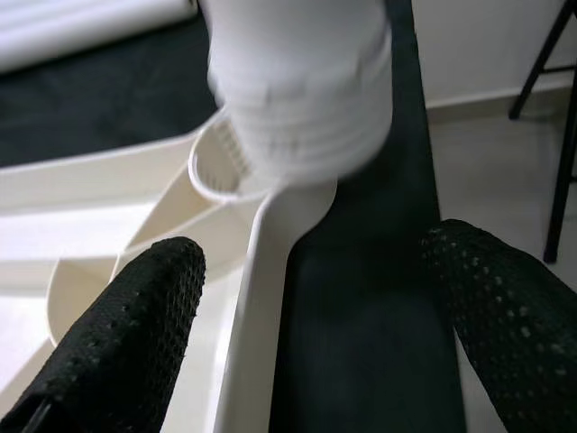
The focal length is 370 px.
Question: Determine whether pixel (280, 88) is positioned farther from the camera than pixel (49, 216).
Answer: Nope.

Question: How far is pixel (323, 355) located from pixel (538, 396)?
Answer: About 88 millimetres.

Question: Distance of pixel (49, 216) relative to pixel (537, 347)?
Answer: About 276 millimetres.

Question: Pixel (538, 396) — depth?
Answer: About 61 millimetres.

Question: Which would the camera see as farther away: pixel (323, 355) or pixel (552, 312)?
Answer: Pixel (323, 355).

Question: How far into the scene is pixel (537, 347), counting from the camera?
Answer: About 61 millimetres.

